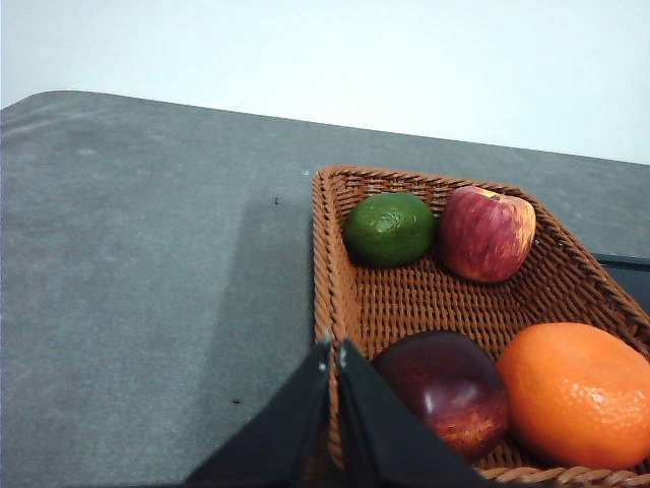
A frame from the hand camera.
Question: From the viewpoint of this shot, is the red-yellow apple located at 486,232 under 50 centimeters away?
Answer: Yes

Question: For the log: distance between the orange located at 574,392 and the red-yellow apple located at 486,232?
Answer: 14.7 centimeters

Question: For this image, determine the depth of the orange located at 574,392.
Answer: 20.9 centimeters

Question: Find the difference in distance from the camera, the dark red fruit located at 449,390 versus the point at 399,432.
Answer: 11.4 centimeters

Question: What is the true 3D distance from the point at 399,432 to the dark red fruit located at 449,390?
Answer: 12.3 centimeters

Question: What's the range from the camera to the point at 362,189?
Answer: 40.8 centimeters

Question: i need the depth for the point at 65,56
Answer: 64.7 centimeters

Question: Hey, which is nearer the camera, the point at 583,230 or the point at 79,334?
Answer: The point at 79,334

